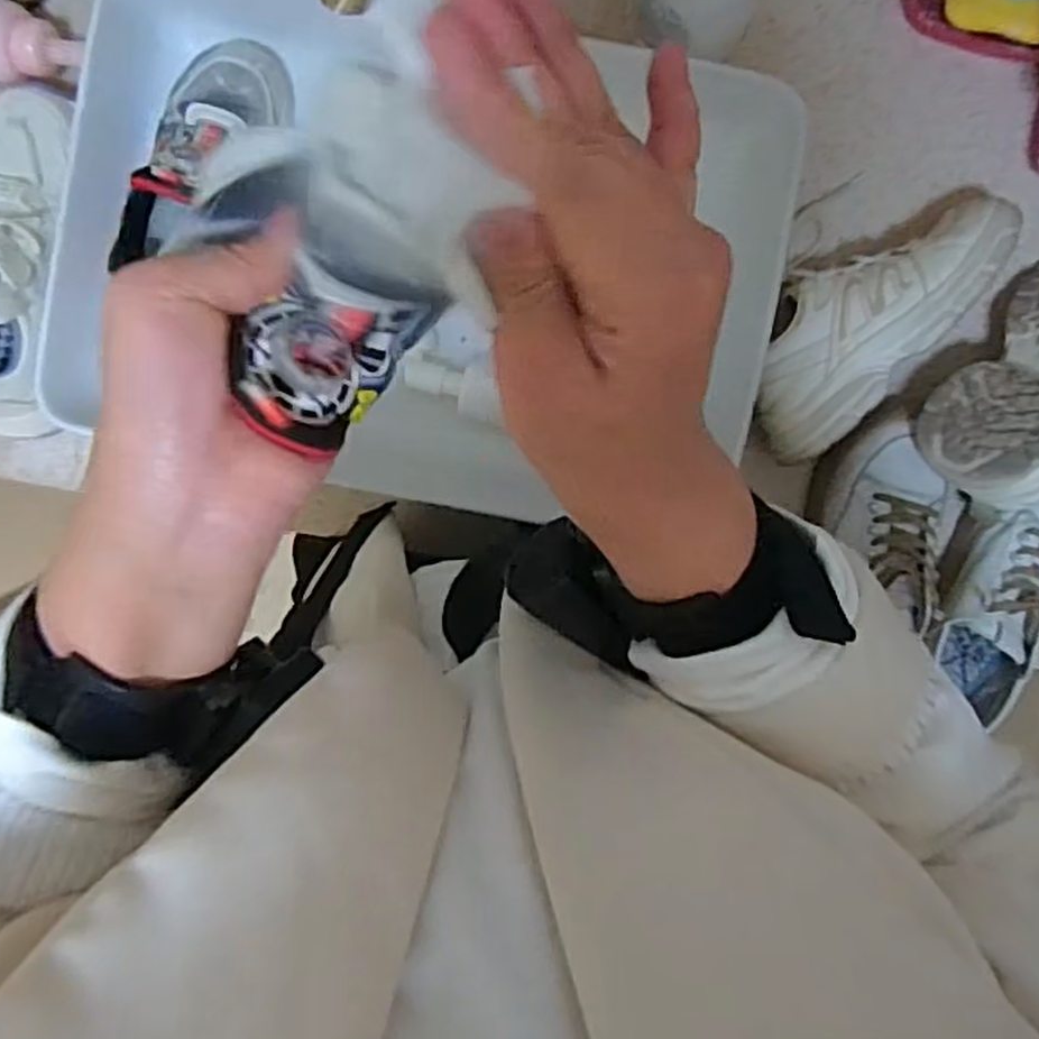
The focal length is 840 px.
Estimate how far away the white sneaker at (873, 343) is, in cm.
63.4
